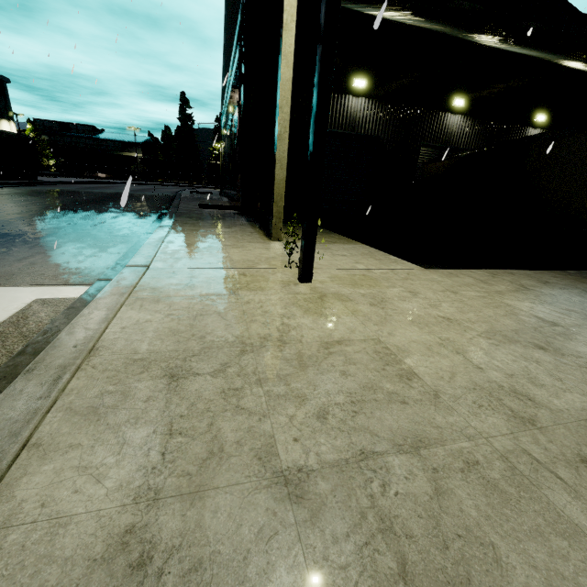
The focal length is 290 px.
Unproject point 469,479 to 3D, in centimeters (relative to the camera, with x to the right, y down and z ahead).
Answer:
(90, 96, 151)

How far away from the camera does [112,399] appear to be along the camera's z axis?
1842mm

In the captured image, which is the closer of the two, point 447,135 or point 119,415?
point 119,415

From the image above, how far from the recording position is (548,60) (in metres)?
12.7

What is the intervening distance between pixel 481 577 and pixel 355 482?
544 millimetres

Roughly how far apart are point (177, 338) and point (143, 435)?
42.1 inches

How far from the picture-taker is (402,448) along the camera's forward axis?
5.46 feet

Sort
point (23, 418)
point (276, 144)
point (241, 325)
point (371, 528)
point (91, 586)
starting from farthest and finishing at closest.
1. point (276, 144)
2. point (241, 325)
3. point (23, 418)
4. point (371, 528)
5. point (91, 586)

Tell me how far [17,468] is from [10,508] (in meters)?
0.22

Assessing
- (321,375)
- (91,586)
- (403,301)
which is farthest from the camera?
(403,301)

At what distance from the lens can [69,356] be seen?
7.17 ft

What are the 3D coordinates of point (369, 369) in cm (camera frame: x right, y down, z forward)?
(61, 61, 238)

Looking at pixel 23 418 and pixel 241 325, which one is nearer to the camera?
pixel 23 418

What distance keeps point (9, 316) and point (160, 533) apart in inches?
135

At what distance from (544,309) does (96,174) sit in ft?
268

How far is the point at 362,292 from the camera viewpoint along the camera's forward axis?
420 centimetres

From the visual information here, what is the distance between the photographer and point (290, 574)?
108 cm

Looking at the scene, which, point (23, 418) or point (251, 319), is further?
point (251, 319)

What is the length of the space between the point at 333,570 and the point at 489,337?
2860mm

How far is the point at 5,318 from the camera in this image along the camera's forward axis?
322 centimetres

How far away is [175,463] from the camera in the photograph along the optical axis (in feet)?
4.80

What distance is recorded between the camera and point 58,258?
548cm

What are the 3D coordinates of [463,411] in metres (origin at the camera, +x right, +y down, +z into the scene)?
(1.16, 0.80, 1.99)
